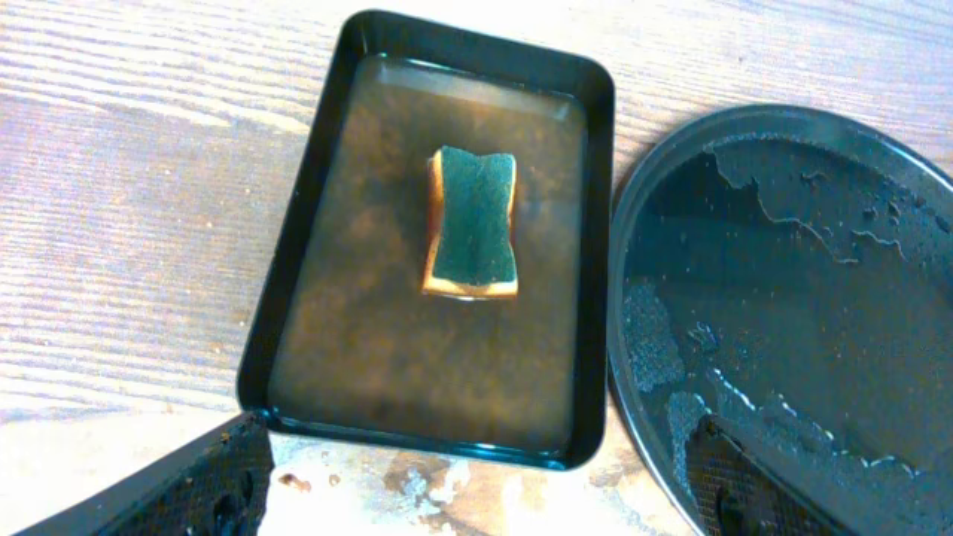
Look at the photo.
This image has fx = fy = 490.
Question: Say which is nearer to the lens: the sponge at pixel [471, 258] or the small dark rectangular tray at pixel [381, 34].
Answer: sponge

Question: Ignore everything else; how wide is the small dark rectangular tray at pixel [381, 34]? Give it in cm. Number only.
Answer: 18.7

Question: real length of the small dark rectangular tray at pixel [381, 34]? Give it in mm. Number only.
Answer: 266

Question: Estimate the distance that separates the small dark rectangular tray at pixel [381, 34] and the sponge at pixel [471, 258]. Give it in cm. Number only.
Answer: 17.1

